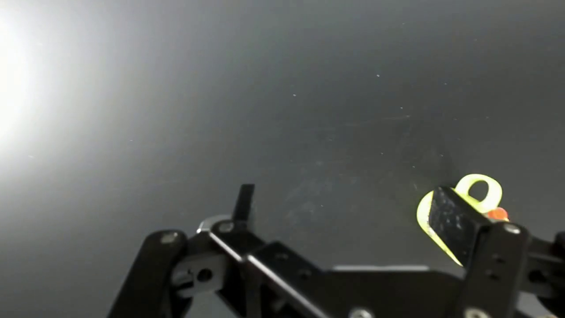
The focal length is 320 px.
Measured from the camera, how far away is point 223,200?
19.40 inches

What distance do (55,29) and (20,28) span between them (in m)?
0.043

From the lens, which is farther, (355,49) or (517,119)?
(517,119)

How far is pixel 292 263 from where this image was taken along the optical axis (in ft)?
0.294

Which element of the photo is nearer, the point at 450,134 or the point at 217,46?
the point at 217,46

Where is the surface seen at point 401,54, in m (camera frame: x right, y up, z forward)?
(0.164, 0.148, 0.453)

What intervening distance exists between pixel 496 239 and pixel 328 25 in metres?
0.391

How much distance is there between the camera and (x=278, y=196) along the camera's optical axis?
1.630 feet

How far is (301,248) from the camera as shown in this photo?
20.58 inches

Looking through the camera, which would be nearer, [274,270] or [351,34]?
[274,270]

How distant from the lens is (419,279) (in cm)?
9.3

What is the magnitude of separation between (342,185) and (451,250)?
35.6 centimetres

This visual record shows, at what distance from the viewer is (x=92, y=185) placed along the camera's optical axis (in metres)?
0.476

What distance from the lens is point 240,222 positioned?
4.80 inches

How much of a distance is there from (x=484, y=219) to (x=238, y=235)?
95 mm

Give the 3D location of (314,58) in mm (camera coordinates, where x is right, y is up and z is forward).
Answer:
(43, 142, 448)

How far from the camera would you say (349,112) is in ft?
1.541
